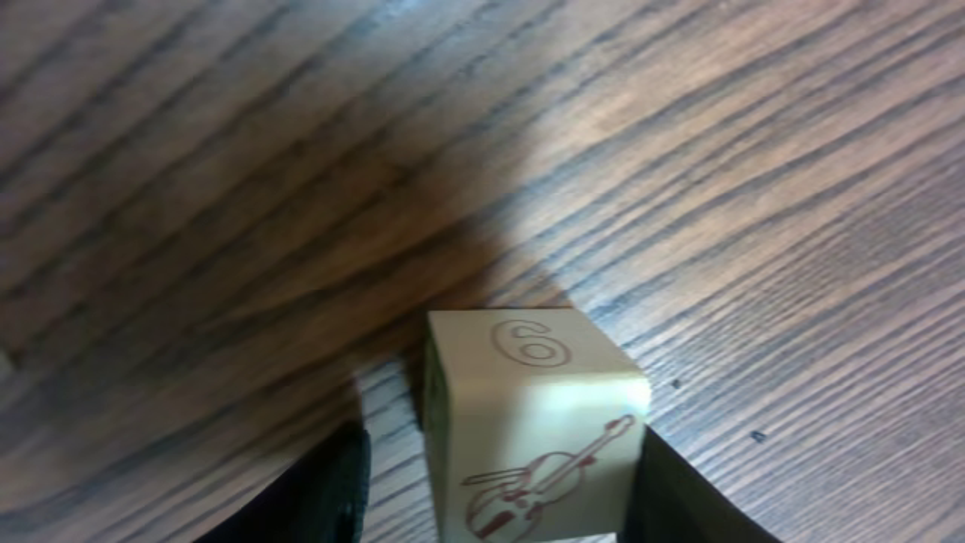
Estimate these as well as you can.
1. Is the pale block @ 537,391 within a radius of 0.02 meters around the gripper fingertips?
A) No
B) Yes
A
2. Is the violin drawing @ 507,506 positioned less than 0.01 meters from the arm's fingertips?
A) Yes
B) No
B
